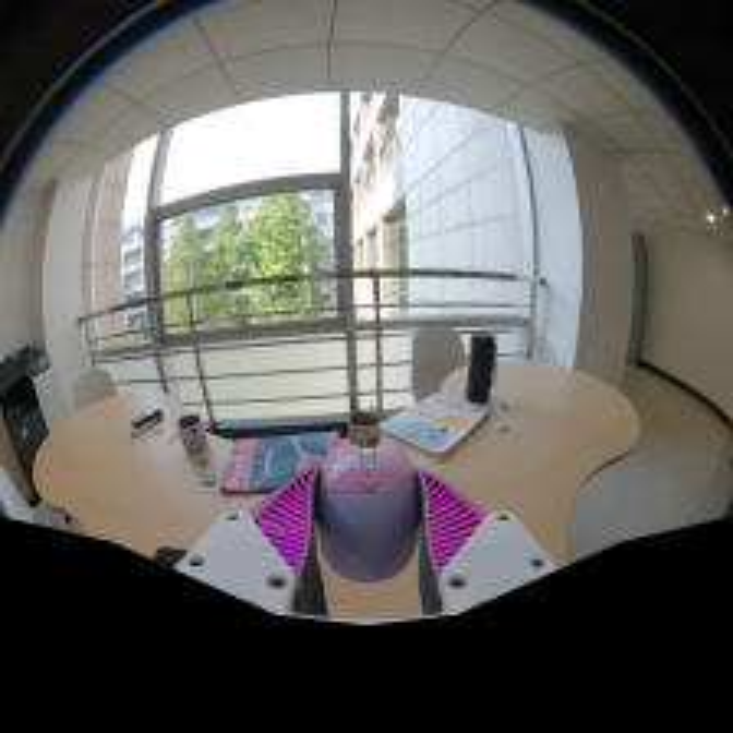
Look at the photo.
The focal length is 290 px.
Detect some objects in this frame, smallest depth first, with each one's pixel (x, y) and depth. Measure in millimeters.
1. patterned cup: [191, 436]; 592 mm
2. blue magazine: [273, 463]; 596 mm
3. patterned cup: [364, 433]; 612 mm
4. white book: [436, 423]; 735 mm
5. black cylindrical bottle: [479, 387]; 837 mm
6. white chair: [436, 351]; 1597 mm

